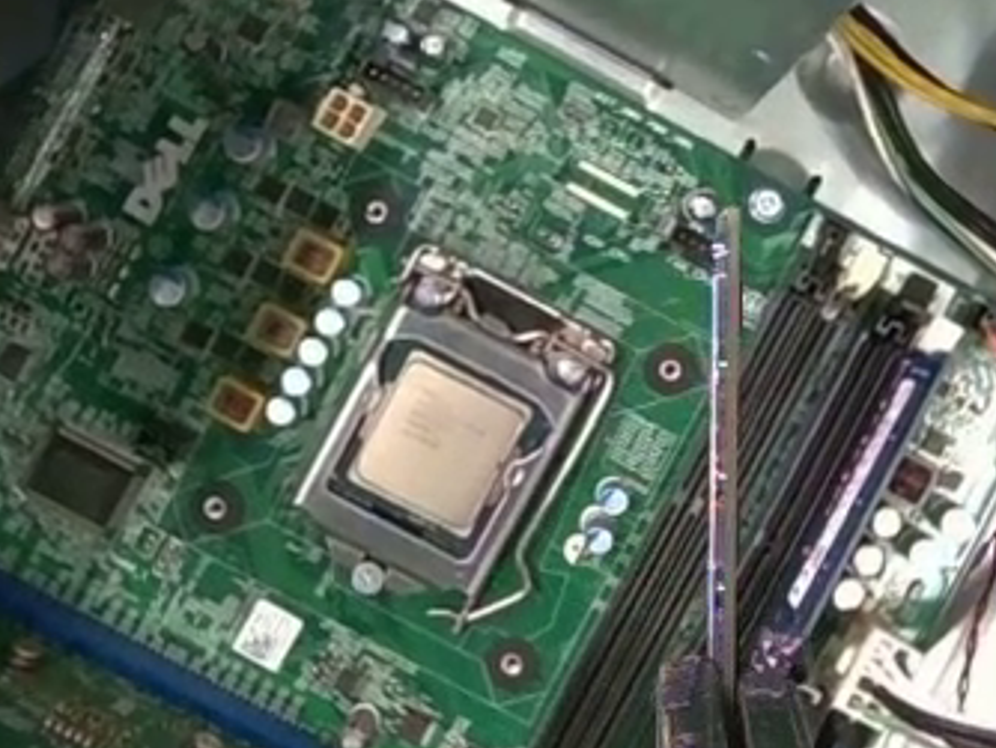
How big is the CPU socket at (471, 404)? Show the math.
Real span ≈ 6.7 cm
Edge pixels: (389, 570), (526, 296)
Span in pixels = √((526 − 389)² + (570 − 296)²) = 306 px
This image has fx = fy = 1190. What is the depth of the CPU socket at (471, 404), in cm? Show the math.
Distance = focal length × real span ÷ span in pixels = 1190 × 6.7 ÷ 306 = 26.1 cm
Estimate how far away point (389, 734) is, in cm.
26.4
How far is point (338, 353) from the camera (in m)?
0.26
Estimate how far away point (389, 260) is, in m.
0.27
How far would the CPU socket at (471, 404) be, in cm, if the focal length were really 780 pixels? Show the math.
Distance = focal length × real span ÷ span in pixels = 780 × 6.7 ÷ 306 = 17.1 cm
